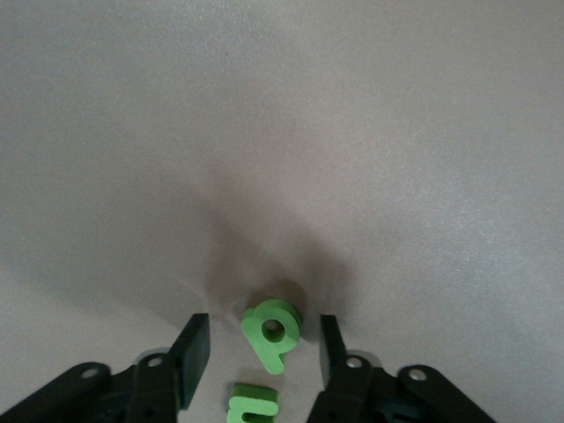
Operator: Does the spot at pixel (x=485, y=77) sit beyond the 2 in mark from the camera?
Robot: Yes
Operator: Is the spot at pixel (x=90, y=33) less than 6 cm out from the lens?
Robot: No
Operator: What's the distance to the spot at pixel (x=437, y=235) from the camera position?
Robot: About 14.6 cm
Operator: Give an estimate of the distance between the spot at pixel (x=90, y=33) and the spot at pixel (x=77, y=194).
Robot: About 6.6 cm
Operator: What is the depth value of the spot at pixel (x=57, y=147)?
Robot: About 14.3 cm
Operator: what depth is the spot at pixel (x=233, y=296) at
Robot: About 15.6 cm
